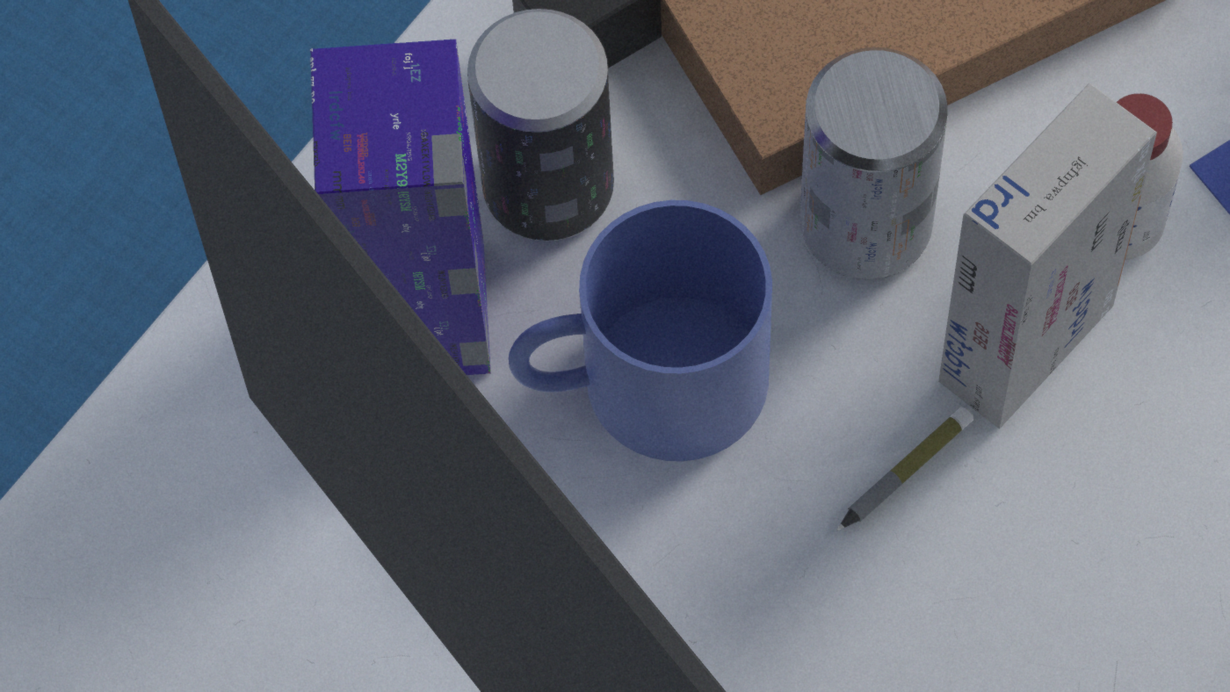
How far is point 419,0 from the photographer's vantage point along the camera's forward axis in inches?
103.24

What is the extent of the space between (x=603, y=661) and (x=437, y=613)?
25.2 centimetres

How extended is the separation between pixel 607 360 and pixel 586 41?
15.4cm

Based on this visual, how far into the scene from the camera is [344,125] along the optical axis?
1.475m

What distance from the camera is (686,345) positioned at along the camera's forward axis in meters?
1.643

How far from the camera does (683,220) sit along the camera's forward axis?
157.8 centimetres

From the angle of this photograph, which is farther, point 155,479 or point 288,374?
point 155,479

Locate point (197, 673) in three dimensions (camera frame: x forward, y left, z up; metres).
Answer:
(1.582, 0.197, -0.154)

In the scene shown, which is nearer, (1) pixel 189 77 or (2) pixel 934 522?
(1) pixel 189 77

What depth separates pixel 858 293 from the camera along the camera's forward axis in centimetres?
165.7

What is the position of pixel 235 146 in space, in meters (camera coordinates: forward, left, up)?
(1.177, 0.133, 0.070)

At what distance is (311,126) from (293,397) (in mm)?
1204

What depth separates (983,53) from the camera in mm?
1668

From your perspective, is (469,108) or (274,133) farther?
(274,133)

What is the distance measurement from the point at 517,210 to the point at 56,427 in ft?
3.006

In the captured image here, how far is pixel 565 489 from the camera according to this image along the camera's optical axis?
1617 mm

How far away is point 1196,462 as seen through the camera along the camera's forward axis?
161.4cm

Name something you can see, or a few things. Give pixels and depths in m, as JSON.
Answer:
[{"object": "can", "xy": [542, 124], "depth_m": 1.564}, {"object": "mug", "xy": [667, 316], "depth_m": 1.649}]
